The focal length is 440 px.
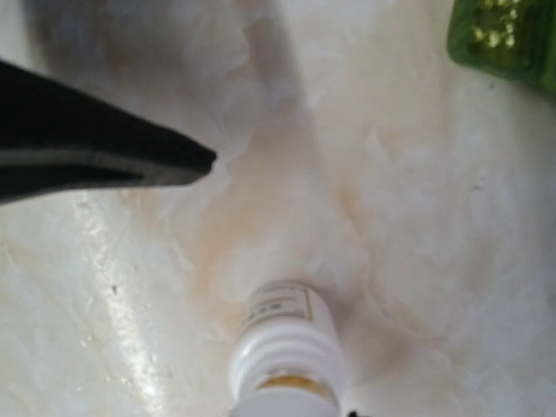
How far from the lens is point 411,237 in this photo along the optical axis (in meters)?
0.15

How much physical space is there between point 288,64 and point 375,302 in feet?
0.29

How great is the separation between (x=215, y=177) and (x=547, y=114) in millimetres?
124

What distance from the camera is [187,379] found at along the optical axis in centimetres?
16.2

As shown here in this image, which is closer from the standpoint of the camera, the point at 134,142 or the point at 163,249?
the point at 134,142

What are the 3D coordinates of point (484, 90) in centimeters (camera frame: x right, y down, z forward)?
(7.5, -4.2, 14.6)

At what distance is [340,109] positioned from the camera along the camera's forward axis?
148mm

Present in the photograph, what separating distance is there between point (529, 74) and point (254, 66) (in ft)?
0.30

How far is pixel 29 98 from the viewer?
66mm

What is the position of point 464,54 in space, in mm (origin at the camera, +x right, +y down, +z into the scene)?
(60, -48, 128)

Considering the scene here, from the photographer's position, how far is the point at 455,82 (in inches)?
5.74

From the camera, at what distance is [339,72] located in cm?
14.6

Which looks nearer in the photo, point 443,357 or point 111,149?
point 111,149

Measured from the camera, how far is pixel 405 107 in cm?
14.7

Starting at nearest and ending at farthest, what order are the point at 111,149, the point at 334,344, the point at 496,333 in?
the point at 111,149 → the point at 334,344 → the point at 496,333

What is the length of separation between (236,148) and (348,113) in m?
0.04

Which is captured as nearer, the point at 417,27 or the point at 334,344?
the point at 334,344

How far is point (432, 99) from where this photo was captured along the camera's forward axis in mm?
147

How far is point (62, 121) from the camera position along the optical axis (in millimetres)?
71

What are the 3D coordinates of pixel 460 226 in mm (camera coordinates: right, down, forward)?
(67, 6, 153)

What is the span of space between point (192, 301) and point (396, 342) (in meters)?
0.08

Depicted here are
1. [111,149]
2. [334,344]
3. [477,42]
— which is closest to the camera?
[111,149]

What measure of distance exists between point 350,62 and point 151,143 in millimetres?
86
